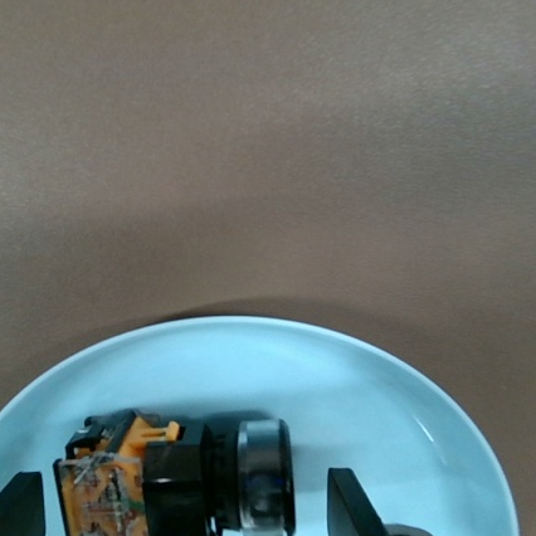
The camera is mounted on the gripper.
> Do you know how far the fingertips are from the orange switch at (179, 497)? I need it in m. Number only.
0.031
